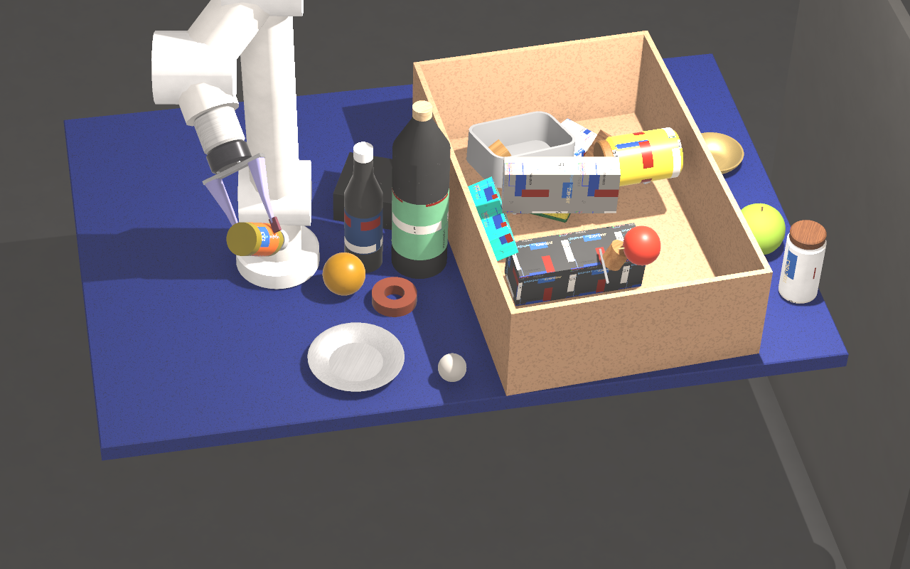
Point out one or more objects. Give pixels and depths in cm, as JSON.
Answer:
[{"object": "jar", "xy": [803, 262], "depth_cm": 343.9}, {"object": "bottle", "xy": [420, 196], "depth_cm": 340.7}]

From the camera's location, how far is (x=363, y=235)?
347.5 centimetres

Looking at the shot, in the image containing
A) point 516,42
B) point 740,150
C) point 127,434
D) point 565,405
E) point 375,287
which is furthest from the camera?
point 516,42

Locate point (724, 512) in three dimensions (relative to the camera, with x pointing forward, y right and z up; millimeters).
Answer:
(4133, 497, -419)

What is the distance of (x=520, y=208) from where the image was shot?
345.6 centimetres

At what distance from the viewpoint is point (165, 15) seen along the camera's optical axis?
17.006 feet

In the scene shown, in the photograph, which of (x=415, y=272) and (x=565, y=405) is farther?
(x=565, y=405)

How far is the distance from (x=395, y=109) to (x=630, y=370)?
2.360 ft

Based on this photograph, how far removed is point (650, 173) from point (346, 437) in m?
0.991

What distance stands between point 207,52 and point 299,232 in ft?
1.729

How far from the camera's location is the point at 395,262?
352.9 cm

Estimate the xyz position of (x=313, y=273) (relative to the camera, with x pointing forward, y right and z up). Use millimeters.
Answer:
(3520, -221, 17)

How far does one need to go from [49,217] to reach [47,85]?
0.442 metres

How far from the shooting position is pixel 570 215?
3.639m

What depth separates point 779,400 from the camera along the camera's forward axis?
4329 millimetres

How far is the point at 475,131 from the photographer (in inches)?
143.85

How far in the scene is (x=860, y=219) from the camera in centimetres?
375.8

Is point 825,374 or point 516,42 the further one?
point 516,42
